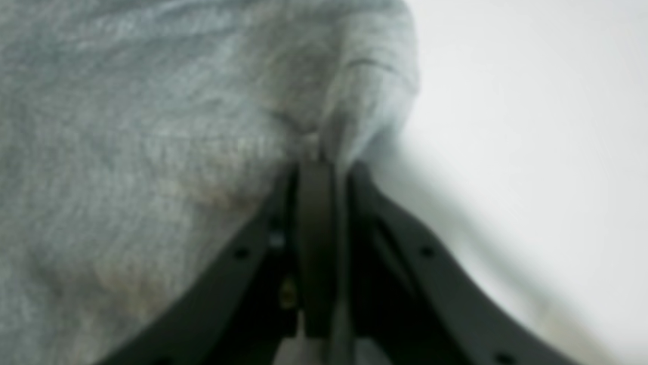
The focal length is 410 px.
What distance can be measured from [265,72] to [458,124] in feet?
0.200

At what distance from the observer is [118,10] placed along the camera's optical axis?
14.9cm

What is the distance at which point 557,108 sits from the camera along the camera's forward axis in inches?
4.32

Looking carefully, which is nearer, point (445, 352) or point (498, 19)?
point (445, 352)

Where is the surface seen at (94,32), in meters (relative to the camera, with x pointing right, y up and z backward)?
(-0.080, 0.052, -0.151)

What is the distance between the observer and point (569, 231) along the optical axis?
10.2 centimetres

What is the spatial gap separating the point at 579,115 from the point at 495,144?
22 mm

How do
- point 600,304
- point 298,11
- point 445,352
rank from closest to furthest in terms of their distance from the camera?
1. point 445,352
2. point 600,304
3. point 298,11

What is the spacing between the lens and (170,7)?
145 mm

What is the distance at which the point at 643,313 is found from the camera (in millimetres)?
93

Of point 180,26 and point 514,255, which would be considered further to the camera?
point 180,26

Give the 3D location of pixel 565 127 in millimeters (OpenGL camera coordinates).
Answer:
(63, 14, -108)

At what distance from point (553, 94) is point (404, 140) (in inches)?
1.63

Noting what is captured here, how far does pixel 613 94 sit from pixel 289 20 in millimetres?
94

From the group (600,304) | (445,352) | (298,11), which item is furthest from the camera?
(298,11)

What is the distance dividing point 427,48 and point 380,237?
0.065m

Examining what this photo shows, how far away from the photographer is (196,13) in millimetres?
144

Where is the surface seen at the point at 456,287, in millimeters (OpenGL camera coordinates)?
(23, -18, -71)

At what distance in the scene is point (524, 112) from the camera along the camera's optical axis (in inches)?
4.41

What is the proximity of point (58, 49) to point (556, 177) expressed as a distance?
6.61 inches

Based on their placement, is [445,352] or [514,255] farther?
[514,255]

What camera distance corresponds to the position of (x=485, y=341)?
59mm

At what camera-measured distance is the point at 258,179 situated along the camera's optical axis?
12.5 centimetres
